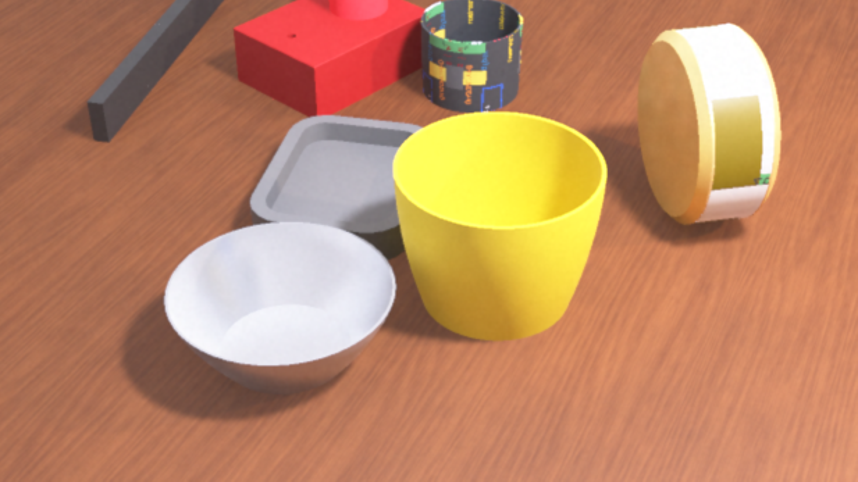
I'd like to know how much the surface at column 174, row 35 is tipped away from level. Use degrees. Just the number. 90
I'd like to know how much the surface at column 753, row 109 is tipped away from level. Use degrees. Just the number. 52
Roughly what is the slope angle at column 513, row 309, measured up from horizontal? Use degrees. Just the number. 77
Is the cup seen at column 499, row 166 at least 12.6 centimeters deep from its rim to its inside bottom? no
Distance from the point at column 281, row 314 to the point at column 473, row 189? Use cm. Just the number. 9.8
